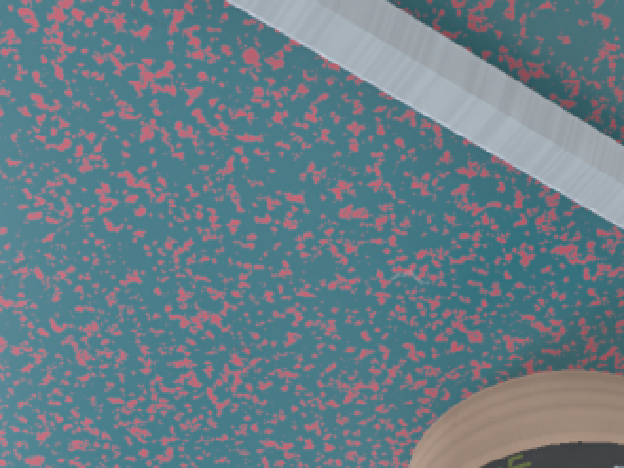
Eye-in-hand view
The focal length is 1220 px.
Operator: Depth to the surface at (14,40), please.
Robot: 15.4 cm.
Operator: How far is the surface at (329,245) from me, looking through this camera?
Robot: 17.2 cm.
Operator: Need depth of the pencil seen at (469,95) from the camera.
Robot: 14.4 cm.
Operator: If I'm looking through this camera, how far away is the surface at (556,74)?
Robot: 15.3 cm.
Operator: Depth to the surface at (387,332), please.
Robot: 18.2 cm.
